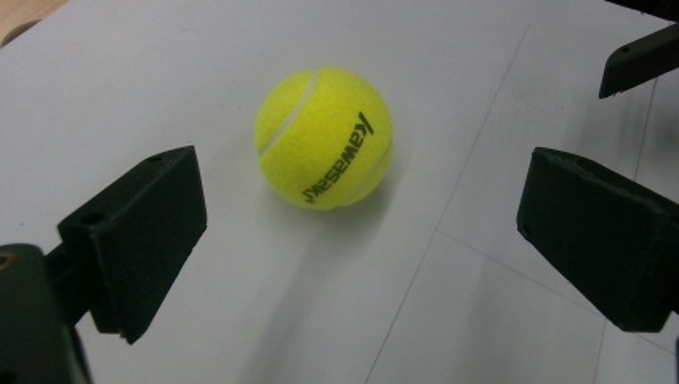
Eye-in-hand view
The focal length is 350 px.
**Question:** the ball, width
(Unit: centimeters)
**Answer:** 6.1 centimetres

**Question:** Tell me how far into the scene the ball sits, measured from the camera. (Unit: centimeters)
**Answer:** 13.7 centimetres

